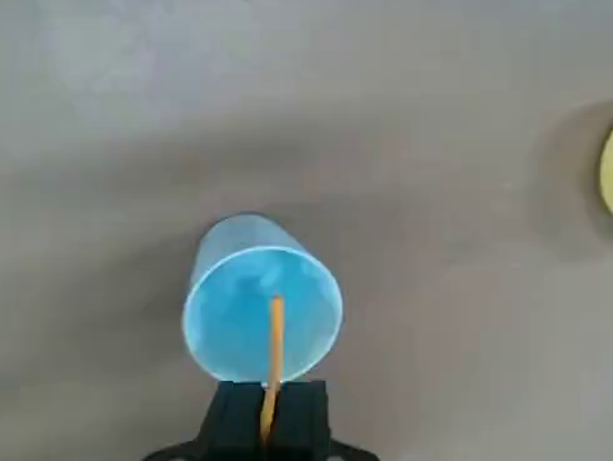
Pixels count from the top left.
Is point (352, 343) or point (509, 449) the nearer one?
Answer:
point (352, 343)
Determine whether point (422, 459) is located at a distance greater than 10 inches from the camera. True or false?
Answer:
true
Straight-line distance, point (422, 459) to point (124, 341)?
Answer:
10 inches
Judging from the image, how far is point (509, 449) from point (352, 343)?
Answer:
7 inches
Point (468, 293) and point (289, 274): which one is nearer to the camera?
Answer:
point (289, 274)
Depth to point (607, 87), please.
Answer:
13 inches
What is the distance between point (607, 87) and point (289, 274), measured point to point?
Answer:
10 inches
